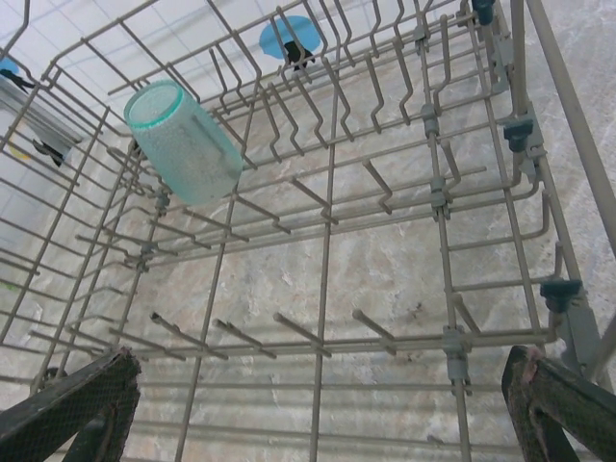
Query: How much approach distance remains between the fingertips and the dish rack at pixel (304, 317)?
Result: Close to 0.182 metres.
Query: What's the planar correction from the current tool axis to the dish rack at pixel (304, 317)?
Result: You'd move 0.010 metres to the left and 0.130 metres down.
